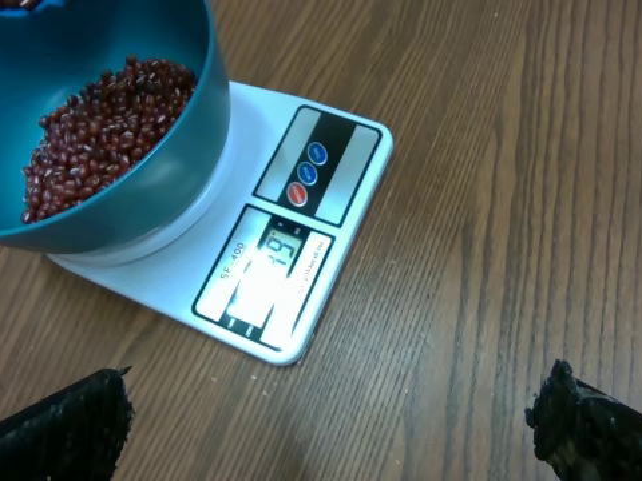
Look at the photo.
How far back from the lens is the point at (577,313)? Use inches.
8.3 in.
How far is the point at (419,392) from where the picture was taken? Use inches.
8.4 in.
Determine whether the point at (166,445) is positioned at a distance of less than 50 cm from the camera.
Yep.
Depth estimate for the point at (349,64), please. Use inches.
12.0 in.
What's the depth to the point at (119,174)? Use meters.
0.233 m.
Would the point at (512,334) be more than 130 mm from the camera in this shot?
Yep.
